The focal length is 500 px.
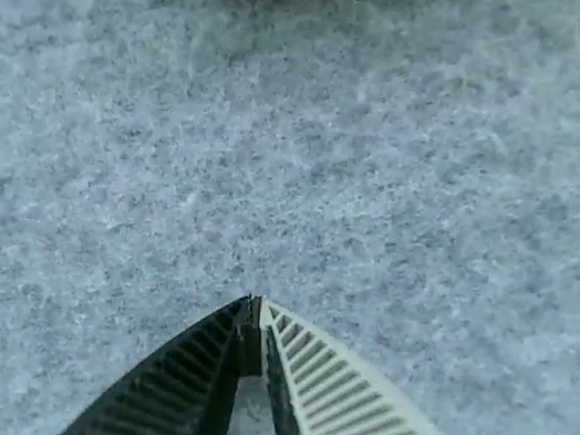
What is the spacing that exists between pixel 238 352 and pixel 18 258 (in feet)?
0.193

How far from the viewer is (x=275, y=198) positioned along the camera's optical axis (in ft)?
0.384

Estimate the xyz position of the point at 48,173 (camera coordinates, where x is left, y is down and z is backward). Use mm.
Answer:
(58, -11, -119)

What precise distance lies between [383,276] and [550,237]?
1.48 inches

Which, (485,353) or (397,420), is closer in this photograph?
(397,420)

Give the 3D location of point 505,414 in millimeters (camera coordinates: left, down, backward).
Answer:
(-49, 45, -115)

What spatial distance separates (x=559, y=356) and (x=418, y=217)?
0.144 feet

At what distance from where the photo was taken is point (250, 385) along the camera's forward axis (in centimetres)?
11.7

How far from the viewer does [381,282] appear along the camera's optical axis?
116mm

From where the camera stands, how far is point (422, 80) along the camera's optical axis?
4.55 inches

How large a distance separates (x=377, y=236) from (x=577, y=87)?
0.177 feet

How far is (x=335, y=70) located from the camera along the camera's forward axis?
116 mm

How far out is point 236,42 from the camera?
11.7 centimetres

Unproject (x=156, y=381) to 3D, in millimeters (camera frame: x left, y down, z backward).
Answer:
(25, 31, -93)

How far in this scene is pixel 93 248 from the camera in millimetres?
119

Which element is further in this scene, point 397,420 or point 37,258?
point 37,258

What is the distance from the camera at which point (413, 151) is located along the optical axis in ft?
0.380

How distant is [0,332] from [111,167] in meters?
0.049

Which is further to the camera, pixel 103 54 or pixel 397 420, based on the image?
pixel 103 54

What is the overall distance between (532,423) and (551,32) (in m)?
0.087

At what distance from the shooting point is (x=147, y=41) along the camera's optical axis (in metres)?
0.118
